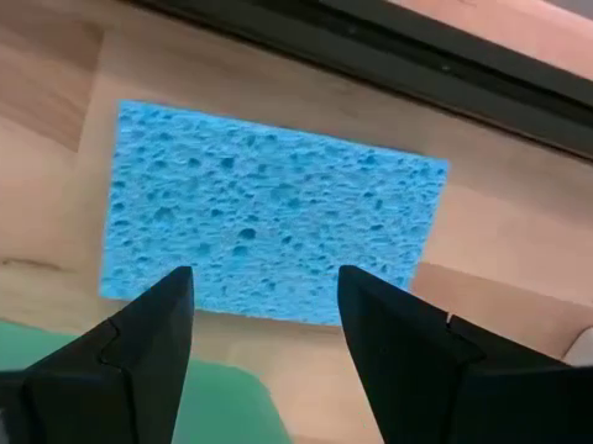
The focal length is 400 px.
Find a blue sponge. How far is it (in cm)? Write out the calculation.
Pixel: (257, 202)
Edge pixels: (110, 197), (423, 240)
Apparent size = sqrt((423 - 110)^2 + (240 - 197)^2) = 316 px
Actual size: about 10.1 cm
Distance = focal length * actual size / apparent size = 400 * 10.1 / 316 = 12.8 cm
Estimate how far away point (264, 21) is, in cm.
11.3
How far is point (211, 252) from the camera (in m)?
0.127
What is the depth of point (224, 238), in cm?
12.6
